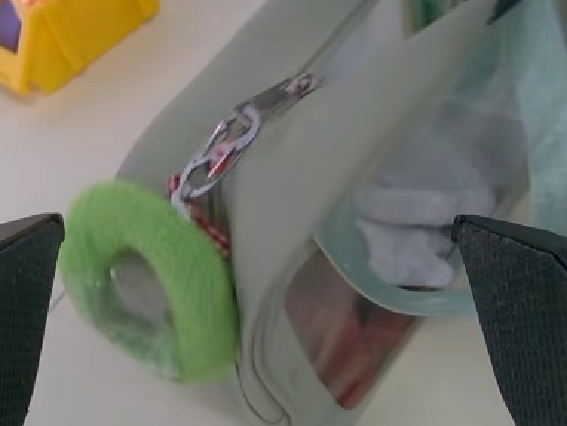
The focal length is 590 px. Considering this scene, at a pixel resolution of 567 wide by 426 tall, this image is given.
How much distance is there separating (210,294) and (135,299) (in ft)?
0.09

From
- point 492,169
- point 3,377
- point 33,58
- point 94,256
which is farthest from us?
point 33,58

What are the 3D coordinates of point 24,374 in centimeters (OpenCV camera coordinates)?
(-3.6, 2.2, 7.8)

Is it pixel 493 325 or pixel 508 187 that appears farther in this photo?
pixel 508 187

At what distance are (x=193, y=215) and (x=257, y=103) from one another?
45mm

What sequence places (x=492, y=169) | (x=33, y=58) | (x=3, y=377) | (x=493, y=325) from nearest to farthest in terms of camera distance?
1. (x=3, y=377)
2. (x=493, y=325)
3. (x=492, y=169)
4. (x=33, y=58)

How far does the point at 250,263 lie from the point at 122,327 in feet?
0.16

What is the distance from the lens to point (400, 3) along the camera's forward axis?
23.7cm

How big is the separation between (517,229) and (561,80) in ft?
0.57

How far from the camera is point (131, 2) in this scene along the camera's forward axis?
50.0 cm

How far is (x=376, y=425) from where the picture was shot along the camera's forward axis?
26.8 centimetres

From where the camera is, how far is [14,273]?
7.5 cm

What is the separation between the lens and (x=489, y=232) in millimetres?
97

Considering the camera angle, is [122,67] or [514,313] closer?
[514,313]

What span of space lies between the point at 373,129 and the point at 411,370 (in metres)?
0.14

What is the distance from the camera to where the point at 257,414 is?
0.695 ft

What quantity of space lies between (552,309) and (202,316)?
0.11 meters

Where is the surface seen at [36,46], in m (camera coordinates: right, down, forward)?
(-0.196, -0.132, 0.441)

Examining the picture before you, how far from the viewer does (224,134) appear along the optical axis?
0.19m

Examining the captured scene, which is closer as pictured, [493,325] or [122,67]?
[493,325]

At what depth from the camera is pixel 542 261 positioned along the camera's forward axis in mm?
82

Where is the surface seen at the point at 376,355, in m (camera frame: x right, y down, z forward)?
(0.042, 0.066, 0.282)

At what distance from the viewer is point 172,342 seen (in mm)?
182
